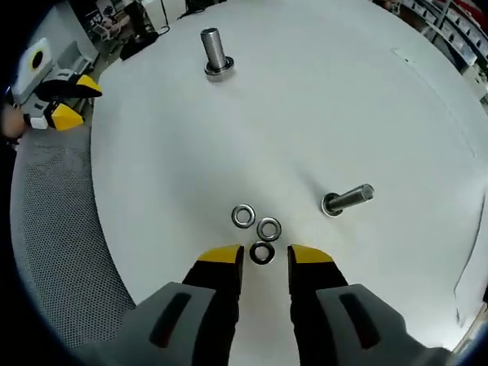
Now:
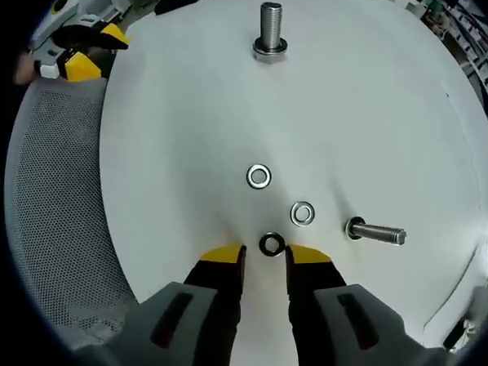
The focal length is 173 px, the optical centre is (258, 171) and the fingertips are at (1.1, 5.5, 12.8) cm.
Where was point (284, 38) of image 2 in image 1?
[229, 56]
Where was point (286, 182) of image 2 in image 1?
[258, 181]
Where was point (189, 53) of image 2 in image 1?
[155, 89]
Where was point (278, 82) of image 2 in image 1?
[233, 95]
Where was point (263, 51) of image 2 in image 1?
[214, 72]
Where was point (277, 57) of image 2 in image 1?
[227, 74]
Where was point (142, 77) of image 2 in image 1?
[120, 118]
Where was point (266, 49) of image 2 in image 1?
[216, 69]
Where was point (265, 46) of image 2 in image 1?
[214, 67]
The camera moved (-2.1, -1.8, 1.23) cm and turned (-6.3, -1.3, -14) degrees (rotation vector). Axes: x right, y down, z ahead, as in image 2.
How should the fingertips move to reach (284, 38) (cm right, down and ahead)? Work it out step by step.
Same point in image 1: (229, 56)
Lens distortion: too large to triangulate
Depth ≈ 17.2 cm
Right of the camera ≈ 3.4 cm
Down from the camera ≈ -17.1 cm
Offset = (right, down, depth) − fingertips = (3.4, -17.1, 17.2) − (1.1, 5.5, 12.8) = (2.3, -22.6, 4.4) cm
Would closing now pinch that exact spot? no
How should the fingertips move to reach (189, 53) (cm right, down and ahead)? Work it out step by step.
Same point in image 1: (155, 89)
Lens distortion: too large to triangulate
Depth ≈ 17.1 cm
Right of the camera ≈ -8.8 cm
Down from the camera ≈ -15.2 cm
Offset = (right, down, depth) − fingertips = (-8.8, -15.2, 17.1) − (1.1, 5.5, 12.8) = (-9.9, -20.7, 4.3) cm
Would closing now pinch that exact spot? no
